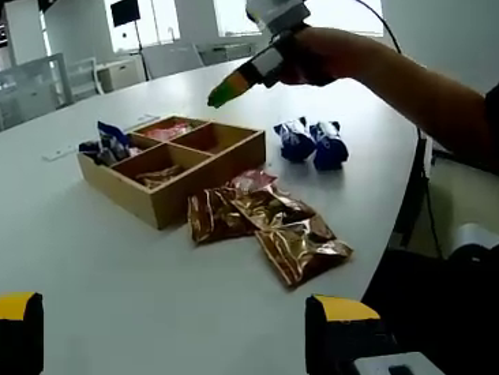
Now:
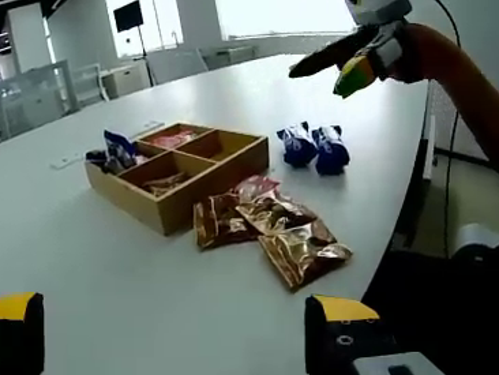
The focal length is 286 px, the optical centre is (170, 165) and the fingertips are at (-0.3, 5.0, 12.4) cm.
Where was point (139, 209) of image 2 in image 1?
[132, 201]
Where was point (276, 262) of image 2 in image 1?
[273, 258]
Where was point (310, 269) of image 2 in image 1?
[309, 266]
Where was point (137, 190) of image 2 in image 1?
[130, 182]
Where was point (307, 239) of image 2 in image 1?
[305, 235]
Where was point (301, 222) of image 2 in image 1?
[299, 217]
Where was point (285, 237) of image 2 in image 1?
[283, 233]
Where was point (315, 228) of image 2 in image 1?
[314, 224]
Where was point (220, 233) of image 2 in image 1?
[215, 228]
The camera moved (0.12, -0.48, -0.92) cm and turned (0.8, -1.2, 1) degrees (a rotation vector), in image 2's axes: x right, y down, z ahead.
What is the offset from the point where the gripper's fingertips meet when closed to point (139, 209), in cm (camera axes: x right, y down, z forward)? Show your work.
In image 1: (132, 201)
Lens distortion: small
With the camera's turn undone = (132, 201) rotated by (-0.8, 1.2, -1) degrees = (139, 206)
Disparity in y = 206 - 209 = -3 px, too small to triangulate
Depth ~ 33.9 cm
Right of the camera = (x - centre x) * depth / focal length = (139 - 170) * 33.9 / 286 = -3.7 cm
Down from the camera = (y - centre y) * depth / focal length = (209 - 165) * 33.9 / 286 = 5.2 cm
Offset = (right, down, depth) - fingertips = (-3.7, 5.2, 33.9) - (-0.3, 5.0, 12.4) = (-3.4, 0.2, 21.5) cm
Would the fingertips close on that exact spot? no
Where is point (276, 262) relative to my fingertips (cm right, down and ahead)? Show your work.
In image 1: (273, 258)
Lens distortion: too large to triangulate
Depth ~ 22.8 cm
Right of the camera ~ 9.3 cm
Down from the camera ~ 8.5 cm
Offset = (right, down, depth) - fingertips = (9.3, 8.5, 22.8) - (-0.3, 5.0, 12.4) = (9.6, 3.5, 10.4) cm
Would the fingertips close on that exact spot? no
